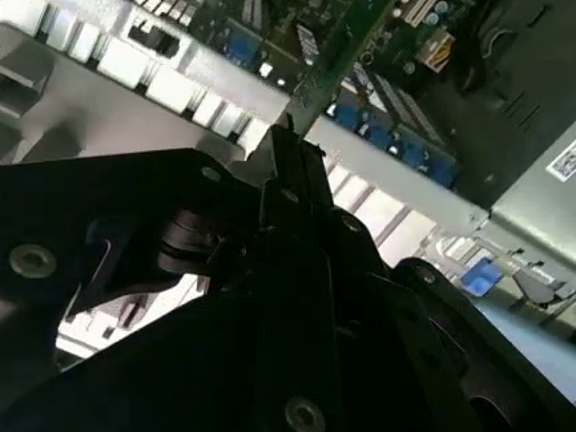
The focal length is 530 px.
Q: How far away does the ram located at (377, 7) sit from the point where this was shot?
(A) 8.0 cm
(B) 32.3 cm
(C) 16.1 cm
A: C
Q: Can you measure point (343, 118) to the ram located at (377, 7)?
(A) 70.2 cm
(B) 18.8 cm
(C) 9.7 cm
(D) 36.3 cm
A: C
Q: the camera and point (343, 118) less than 40 cm apart?
(A) Yes
(B) No
A: A
Q: Does point (402, 27) lie farther from the camera than point (572, 376)?
(A) Yes
(B) No
A: B
Q: From the camera, how far is point (544, 290)?
(A) 29.3 cm
(B) 18.2 cm
(C) 75.8 cm
(D) 47.1 cm
A: A
Q: Note to self: check how much farther point (531, 234) is from the camera than point (556, 396).
(A) 16.4 cm
(B) 35.8 cm
A: A
Q: What is the direct line distance between point (284, 68) and point (544, 290)?
(A) 31.3 cm
(B) 18.3 cm
A: B
Q: Say the depth of point (284, 68).
(A) 97.2 cm
(B) 49.7 cm
(C) 25.4 cm
(D) 13.0 cm
A: C
